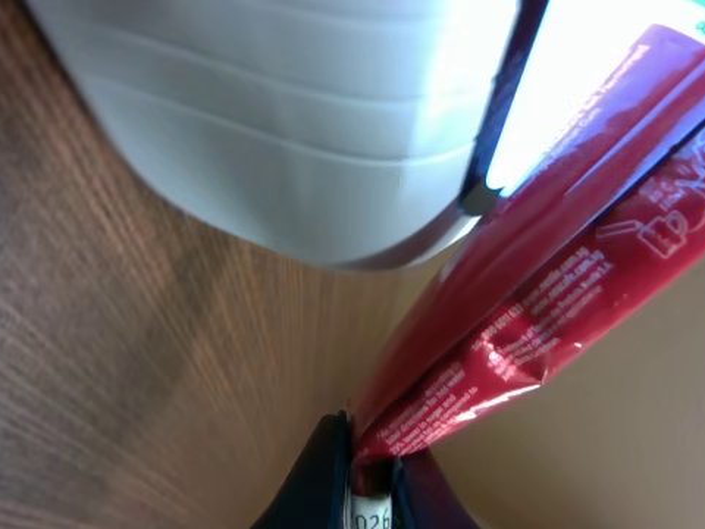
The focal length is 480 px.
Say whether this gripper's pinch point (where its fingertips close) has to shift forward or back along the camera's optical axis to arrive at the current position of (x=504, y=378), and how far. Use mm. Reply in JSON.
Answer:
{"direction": "back", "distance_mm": 23}

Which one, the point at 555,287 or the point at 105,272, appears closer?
the point at 555,287

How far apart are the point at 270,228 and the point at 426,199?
1.17 inches

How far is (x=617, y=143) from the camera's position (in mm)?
71

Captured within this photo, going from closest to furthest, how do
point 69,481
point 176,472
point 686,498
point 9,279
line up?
point 9,279, point 69,481, point 176,472, point 686,498

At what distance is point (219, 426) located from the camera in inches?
8.94

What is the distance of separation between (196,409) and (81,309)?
9.5 centimetres

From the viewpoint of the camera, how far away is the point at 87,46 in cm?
6.8

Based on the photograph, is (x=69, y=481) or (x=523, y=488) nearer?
(x=69, y=481)

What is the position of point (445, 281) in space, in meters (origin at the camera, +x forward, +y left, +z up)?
(0.082, -0.016, -0.003)

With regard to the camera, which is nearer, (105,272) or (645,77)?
(645,77)

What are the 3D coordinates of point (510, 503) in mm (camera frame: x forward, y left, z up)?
(639, -215, -325)

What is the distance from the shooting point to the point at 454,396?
7.3cm

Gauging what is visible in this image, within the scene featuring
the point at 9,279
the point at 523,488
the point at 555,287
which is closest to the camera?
the point at 555,287

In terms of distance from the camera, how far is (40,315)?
100 mm

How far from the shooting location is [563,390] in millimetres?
388

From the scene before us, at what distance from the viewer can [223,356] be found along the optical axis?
0.190m

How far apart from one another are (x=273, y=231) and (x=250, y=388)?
166 mm

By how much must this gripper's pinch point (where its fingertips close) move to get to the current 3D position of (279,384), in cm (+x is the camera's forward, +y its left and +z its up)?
(18.0, 4.5, -3.4)

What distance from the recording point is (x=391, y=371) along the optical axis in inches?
3.12

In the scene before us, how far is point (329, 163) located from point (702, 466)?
0.419 meters

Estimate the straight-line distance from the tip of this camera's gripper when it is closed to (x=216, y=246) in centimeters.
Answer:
7.6

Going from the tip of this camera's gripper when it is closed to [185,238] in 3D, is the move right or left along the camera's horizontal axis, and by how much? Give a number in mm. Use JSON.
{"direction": "left", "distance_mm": 48}

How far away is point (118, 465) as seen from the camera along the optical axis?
16.3 centimetres

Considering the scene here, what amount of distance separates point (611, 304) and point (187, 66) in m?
0.066

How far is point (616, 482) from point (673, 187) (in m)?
0.474

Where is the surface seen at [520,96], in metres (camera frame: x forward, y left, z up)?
(0.063, -0.023, 0.023)
